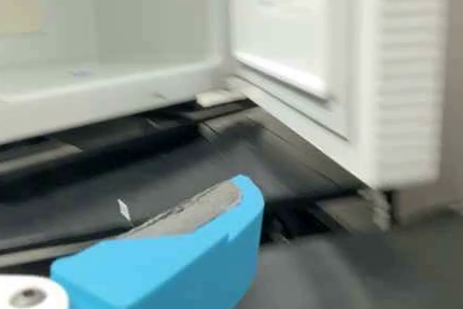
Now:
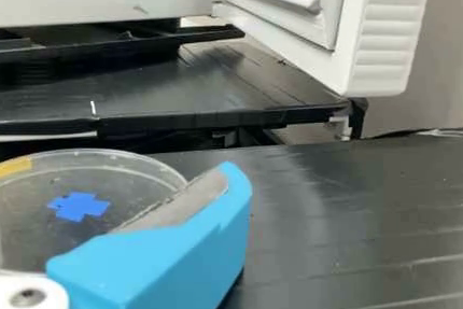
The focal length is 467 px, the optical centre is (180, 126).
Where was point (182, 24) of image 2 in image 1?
[199, 100]
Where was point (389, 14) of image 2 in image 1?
[402, 104]
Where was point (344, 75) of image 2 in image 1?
[367, 166]
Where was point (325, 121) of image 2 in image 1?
[357, 193]
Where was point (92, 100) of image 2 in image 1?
[122, 199]
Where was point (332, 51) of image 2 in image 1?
[350, 141]
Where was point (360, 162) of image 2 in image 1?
[398, 251]
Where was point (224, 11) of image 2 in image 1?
[240, 85]
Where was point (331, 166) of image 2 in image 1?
[369, 260]
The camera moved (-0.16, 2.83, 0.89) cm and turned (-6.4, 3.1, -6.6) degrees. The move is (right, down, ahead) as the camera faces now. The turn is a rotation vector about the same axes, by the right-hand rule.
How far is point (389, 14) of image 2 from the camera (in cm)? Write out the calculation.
In image 1: (402, 104)
Lens distortion: small
Without the rotation = (402, 104) rotated by (6.4, -3.1, 6.6) degrees = (378, 76)
Shift in y = 76 - 14 = 62 px
Pixels from centre = 76 - 126 = -50 px
Depth = (focal length · move down - pixels from centre · move ahead) / shift = (467 · 2.83 - (-50) · 0.89) / 62 = (1321.61 - (-44.5)) / 62 = 1366.11 / 62 = 22.0 cm
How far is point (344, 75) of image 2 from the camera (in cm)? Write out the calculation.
In image 1: (367, 166)
Lens distortion: small
Without the rotation = (367, 166) rotated by (6.4, -3.1, 6.6) degrees = (335, 133)
Shift in y = 133 - 75 = 58 px
Pixels from centre = 133 - 126 = 7 px
Depth = (focal length · move down - pixels from centre · move ahead) / shift = (467 · 2.83 - 7 · 0.89) / 58 = (1321.61 - 6.23) / 58 = 1315.38 / 58 = 22.7 cm
